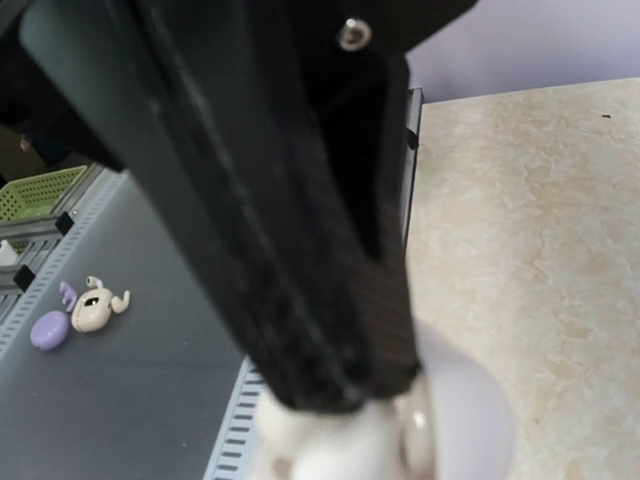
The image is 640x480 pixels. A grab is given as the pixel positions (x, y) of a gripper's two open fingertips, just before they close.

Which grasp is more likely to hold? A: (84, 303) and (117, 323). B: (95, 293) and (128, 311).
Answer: A

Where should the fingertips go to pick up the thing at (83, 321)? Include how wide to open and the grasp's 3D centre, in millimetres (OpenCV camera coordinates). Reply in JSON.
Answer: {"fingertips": [[72, 337], [124, 292]], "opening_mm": 77, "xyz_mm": [-240, 83, 538]}

